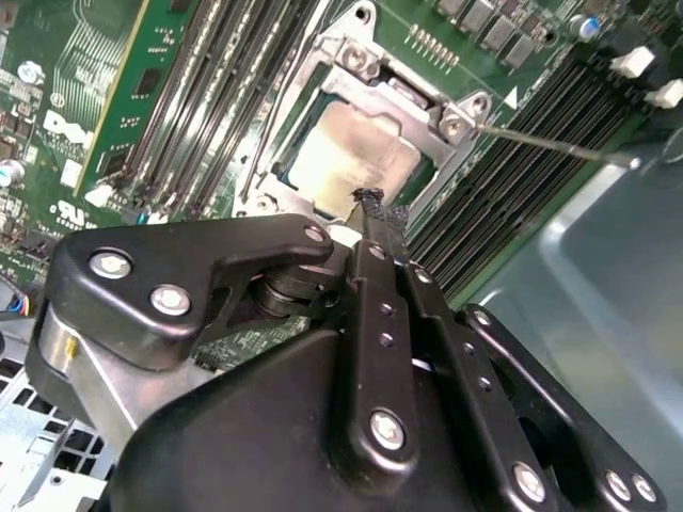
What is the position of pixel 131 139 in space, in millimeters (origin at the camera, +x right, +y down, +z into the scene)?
(-78, -43, 157)

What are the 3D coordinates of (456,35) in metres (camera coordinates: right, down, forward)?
(0.042, -0.079, 0.152)

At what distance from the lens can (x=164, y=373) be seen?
0.233ft

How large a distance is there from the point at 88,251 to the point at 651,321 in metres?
0.160

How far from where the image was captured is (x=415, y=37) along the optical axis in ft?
0.499

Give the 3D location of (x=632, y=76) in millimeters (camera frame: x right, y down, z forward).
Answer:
(101, -61, 144)

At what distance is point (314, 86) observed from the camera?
15.9cm

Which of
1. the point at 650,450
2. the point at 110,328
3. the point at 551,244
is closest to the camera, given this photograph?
the point at 110,328

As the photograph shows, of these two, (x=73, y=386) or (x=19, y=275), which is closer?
(x=73, y=386)

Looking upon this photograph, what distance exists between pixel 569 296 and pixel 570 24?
0.332ft

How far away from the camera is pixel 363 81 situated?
15.7cm

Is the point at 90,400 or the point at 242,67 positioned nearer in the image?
the point at 90,400

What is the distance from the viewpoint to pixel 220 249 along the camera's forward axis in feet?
0.292

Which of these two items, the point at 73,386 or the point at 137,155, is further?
the point at 137,155

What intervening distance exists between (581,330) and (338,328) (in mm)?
107

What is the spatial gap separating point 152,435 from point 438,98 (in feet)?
0.485

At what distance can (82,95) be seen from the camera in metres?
0.160

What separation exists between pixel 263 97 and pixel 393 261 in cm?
8.3

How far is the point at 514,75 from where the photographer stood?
160mm

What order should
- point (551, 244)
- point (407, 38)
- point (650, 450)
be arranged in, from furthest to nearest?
point (551, 244) > point (407, 38) > point (650, 450)

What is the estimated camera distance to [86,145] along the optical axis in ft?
0.560

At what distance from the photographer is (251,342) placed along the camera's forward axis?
23.1 cm

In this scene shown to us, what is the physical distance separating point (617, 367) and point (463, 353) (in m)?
0.081
